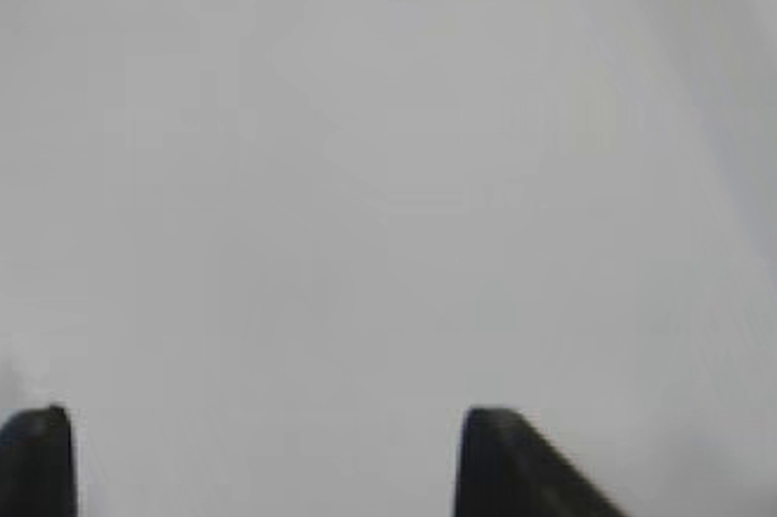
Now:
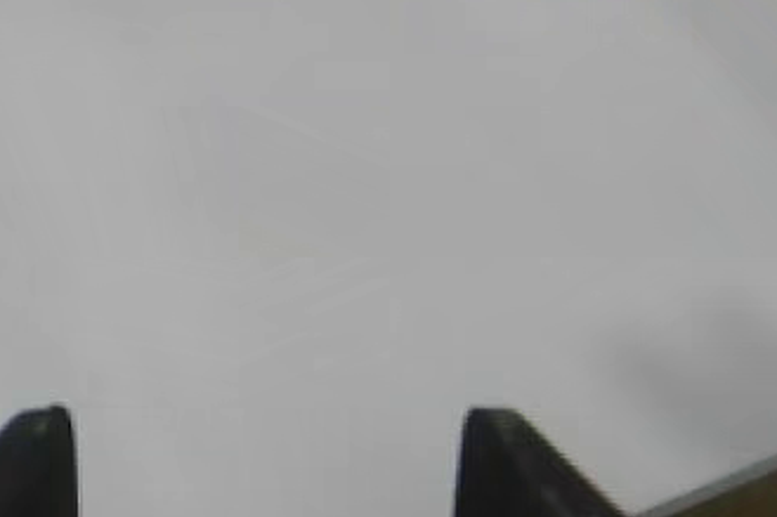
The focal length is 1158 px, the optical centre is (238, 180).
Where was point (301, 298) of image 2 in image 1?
[265, 388]
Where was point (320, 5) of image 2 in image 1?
[329, 47]
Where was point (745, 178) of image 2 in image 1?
[716, 305]
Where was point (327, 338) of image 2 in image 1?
[284, 435]
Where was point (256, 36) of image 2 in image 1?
[259, 77]
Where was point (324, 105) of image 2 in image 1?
[317, 168]
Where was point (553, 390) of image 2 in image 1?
hidden
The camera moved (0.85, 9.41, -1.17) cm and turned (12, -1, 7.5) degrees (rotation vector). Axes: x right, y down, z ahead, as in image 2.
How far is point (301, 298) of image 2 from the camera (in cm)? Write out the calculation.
Same point in image 1: (265, 388)
Lens distortion: small
Without the rotation = (265, 388) rotated by (-12, 1, -7.5) degrees = (333, 645)
Shift in y = 645 - 298 = 347 px
Pixels from centre = 645 - 180 = 465 px
Depth = (focal length × move down - pixels from centre × move ahead) / shift = (1158 × 9.41 - 465 × (-1.17)) / 347 = (10896.78 - (-544.05)) / 347 = 11440.83 / 347 = 33.0 cm
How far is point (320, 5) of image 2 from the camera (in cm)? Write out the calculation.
Same point in image 1: (329, 47)
Lens distortion: small
Without the rotation = (329, 47) rotated by (-12, 1, -7.5) degrees = (347, 278)
Shift in y = 278 - 5 = 273 px
Pixels from centre = 278 - 180 = 98 px
Depth = (focal length × move down - pixels from centre × move ahead) / shift = (1158 × 9.41 - 98 × (-1.17)) / 273 = (10896.78 - (-114.66)) / 273 = 11011.44 / 273 = 40.3 cm
